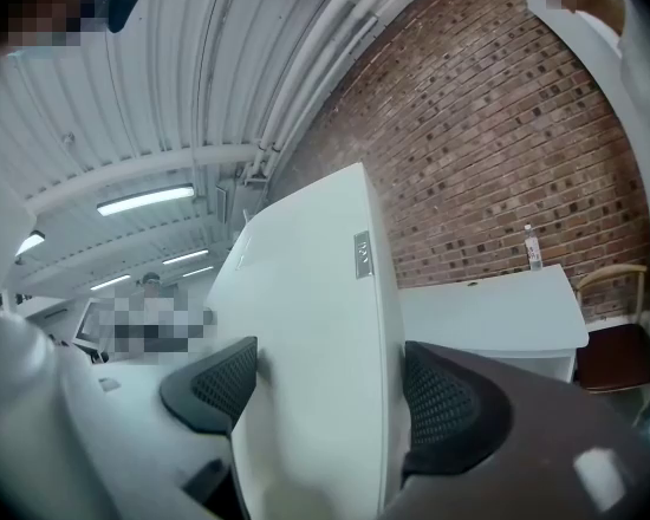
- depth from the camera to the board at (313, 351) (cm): 8.3
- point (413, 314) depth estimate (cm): 85.6
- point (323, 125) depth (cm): 146.8
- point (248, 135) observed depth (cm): 185.1
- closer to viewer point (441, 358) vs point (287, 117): point (441, 358)
